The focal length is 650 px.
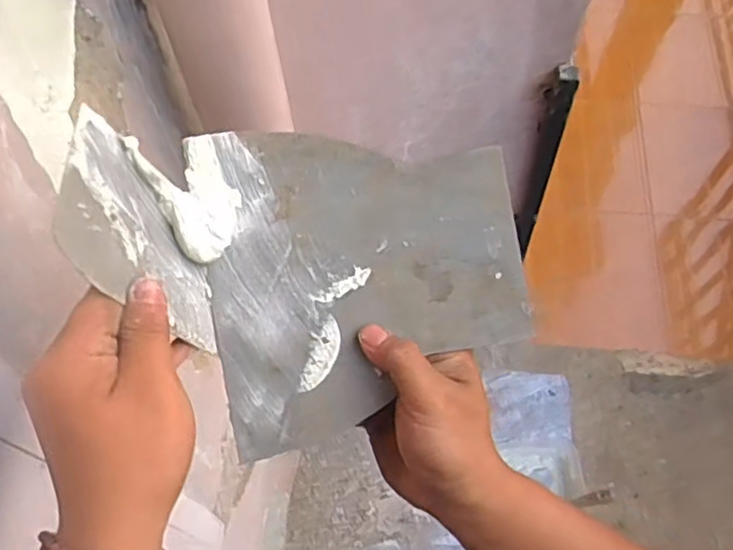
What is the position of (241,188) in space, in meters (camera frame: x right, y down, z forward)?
(-0.074, -0.051, 0.390)

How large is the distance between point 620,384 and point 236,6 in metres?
1.25

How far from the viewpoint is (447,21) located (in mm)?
785

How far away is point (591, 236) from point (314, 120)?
3.344 feet

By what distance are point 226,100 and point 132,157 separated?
9.94 inches

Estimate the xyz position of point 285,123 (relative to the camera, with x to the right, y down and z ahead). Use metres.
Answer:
(-0.081, -0.152, 0.658)

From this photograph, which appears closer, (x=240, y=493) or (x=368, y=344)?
(x=368, y=344)

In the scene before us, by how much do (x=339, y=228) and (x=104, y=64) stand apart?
274 millimetres

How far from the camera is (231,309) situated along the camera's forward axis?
385 mm

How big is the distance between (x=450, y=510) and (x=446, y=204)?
180 mm

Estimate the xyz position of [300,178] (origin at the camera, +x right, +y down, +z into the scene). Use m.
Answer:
(-0.040, -0.058, 0.392)

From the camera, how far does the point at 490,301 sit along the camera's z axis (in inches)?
15.27

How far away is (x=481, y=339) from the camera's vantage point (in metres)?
0.39

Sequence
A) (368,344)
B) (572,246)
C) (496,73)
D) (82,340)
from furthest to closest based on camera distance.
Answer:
(572,246), (496,73), (368,344), (82,340)

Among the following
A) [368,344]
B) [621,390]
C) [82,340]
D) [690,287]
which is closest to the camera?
[82,340]

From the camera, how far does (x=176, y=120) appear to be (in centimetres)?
64.3

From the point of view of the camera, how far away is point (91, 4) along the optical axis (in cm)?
49.8

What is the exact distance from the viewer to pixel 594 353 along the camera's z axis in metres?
1.47

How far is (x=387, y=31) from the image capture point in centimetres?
76.4

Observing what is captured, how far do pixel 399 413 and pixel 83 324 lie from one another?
0.569 ft

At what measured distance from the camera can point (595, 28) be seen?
244.1 centimetres

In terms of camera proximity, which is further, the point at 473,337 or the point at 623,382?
the point at 623,382

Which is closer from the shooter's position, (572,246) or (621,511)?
(621,511)
